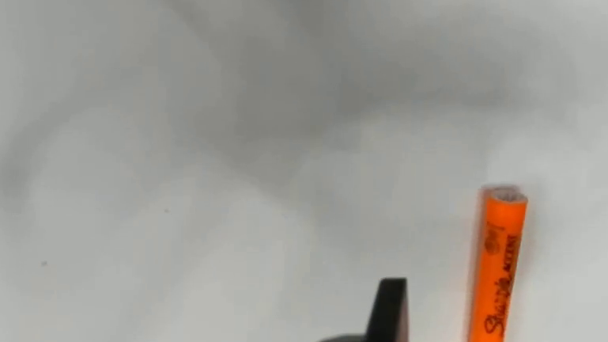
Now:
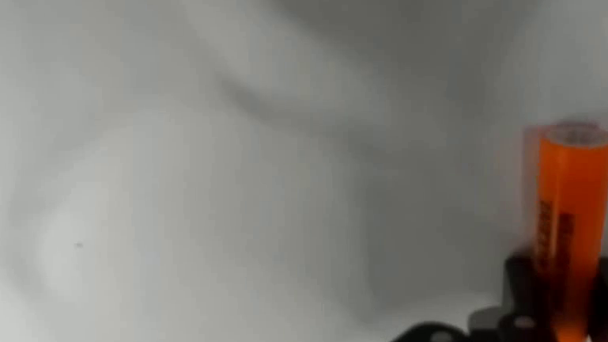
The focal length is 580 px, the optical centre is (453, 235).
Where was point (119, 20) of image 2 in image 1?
[254, 85]
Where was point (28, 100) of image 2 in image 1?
[175, 116]
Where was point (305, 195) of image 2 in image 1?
[332, 204]
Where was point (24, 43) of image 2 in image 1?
[188, 84]
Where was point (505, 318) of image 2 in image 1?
on the gripper
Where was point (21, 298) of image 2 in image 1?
[110, 240]
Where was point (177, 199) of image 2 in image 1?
[250, 193]
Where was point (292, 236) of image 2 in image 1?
[316, 227]
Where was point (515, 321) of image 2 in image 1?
on the gripper
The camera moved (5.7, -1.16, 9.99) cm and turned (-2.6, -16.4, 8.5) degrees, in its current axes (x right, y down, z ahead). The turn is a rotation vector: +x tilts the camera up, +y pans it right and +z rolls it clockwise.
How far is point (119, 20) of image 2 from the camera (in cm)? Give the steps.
In image 1: (254, 85)
Lens distortion: small
Without the rotation = (254, 85) rotated by (2.6, 16.4, -8.5) degrees = (405, 84)
Shift in x = 405 - 119 = 286 px
Pixels from centre = 405 - 453 = -48 px
Depth = (focal length * move right - pixels from centre * move ahead) / shift = (580 * 5.7 - (-48) * 9.99) / 286 = (3306 - (-479.52)) / 286 = 3785.52 / 286 = 13.2 cm
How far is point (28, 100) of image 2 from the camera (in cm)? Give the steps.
In image 1: (175, 116)
Lens distortion: small
Without the rotation = (175, 116) rotated by (2.6, 16.4, -8.5) degrees = (342, 128)
Shift in x = 342 - 28 = 314 px
Pixels from centre = 342 - 453 = -111 px
Depth = (focal length * move right - pixels from centre * move ahead) / shift = (580 * 5.7 - (-111) * 9.99) / 314 = (3306 - (-1108.89)) / 314 = 4414.89 / 314 = 14.1 cm
